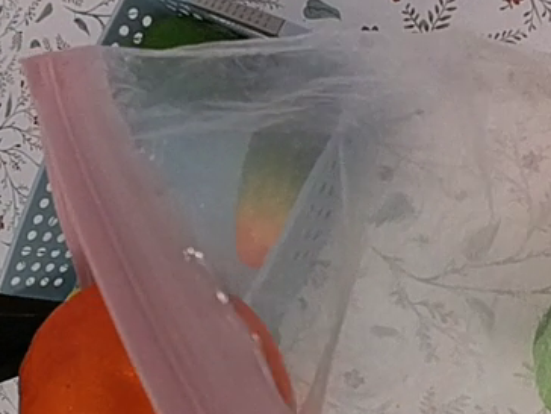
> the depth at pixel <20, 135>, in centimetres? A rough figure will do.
I'd estimate 52 cm.
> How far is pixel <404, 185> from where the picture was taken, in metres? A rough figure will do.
0.29 m or so.
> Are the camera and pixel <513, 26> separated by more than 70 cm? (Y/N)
N
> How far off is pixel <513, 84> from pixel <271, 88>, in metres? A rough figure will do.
I get 0.15 m.
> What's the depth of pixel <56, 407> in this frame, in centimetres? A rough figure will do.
Maybe 9 cm.
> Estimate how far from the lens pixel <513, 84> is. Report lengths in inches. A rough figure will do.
11 in from the camera.
